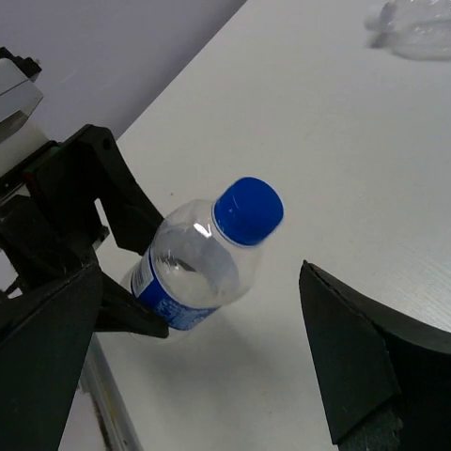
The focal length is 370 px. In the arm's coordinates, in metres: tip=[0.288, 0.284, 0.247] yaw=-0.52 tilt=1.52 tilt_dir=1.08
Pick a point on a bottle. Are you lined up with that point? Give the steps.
Bottle: at (198, 267)
Spot straight below the gripper: (344, 388)
Error right in the image: about -0.023 m
Error up in the image: about 0.026 m
Image right, in the arm's axes = (cos(yaw), sin(yaw)) = (cos(-0.52), sin(-0.52)) = (0.868, -0.497)
Image up, in the arm's axes = (-sin(yaw), cos(yaw)) = (0.497, 0.868)
Move = error right * image right + error up * image up = -0.023 * (0.868, -0.497) + 0.026 * (0.497, 0.868) = (-0.007, 0.034) m
Goal = tip + move = (0.288, 0.284) + (-0.007, 0.034) = (0.281, 0.318) m
Distance to move = sqrt((-0.007)^2 + 0.034^2) = 0.035 m
Lined up (within 0.02 m)? 0.035 >= 0.02, so no
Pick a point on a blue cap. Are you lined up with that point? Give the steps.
Blue cap: at (248, 211)
Spot straight below the gripper: (344, 388)
Error right in the image: about 0.016 m, ignoring height (the point only appears left of the landing spot because of the viewpoint)
Error up in the image: about 0.036 m
Image right, in the arm's axes = (cos(yaw), sin(yaw)) = (cos(-0.52), sin(-0.52)) = (0.868, -0.497)
Image up, in the arm's axes = (-sin(yaw), cos(yaw)) = (0.497, 0.868)
Move = error right * image right + error up * image up = 0.016 * (0.868, -0.497) + 0.036 * (0.497, 0.868) = (0.032, 0.023) m
Goal = tip + move = (0.288, 0.284) + (0.032, 0.023) = (0.320, 0.307) m
Distance to move = sqrt(0.032^2 + 0.023^2) = 0.039 m
Lined up (within 0.02 m)? 0.039 >= 0.02, so no
